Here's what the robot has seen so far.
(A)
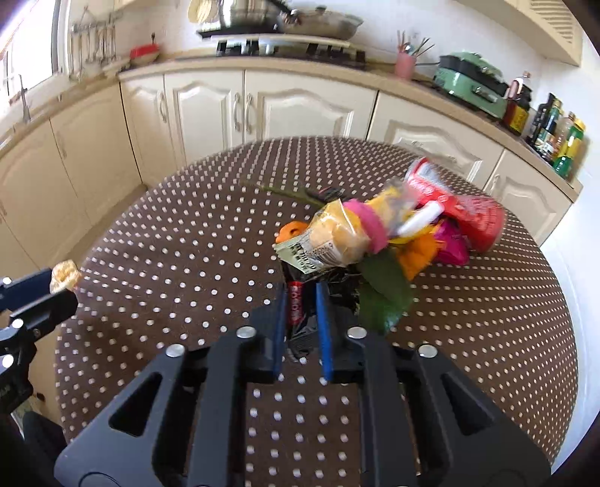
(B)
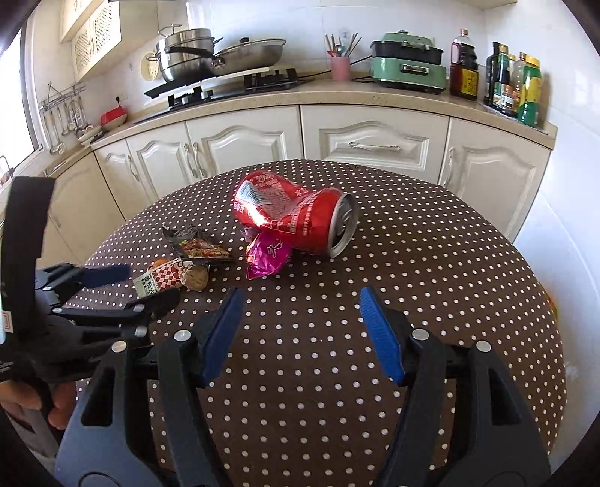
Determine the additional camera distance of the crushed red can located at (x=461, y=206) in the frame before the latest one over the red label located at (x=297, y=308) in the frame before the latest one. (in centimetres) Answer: About 3.5 cm
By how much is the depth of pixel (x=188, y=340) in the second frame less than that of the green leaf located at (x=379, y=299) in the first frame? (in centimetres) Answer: 5.2 cm
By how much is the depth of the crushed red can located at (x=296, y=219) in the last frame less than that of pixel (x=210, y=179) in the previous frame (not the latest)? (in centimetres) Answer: 5.7 cm
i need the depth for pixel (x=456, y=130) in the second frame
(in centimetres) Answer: About 46.5 cm
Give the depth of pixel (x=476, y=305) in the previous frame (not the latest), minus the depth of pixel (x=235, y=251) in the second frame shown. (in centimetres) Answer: -7.1 cm
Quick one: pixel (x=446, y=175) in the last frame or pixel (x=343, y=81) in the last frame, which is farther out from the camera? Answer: Pixel (x=343, y=81) in the last frame
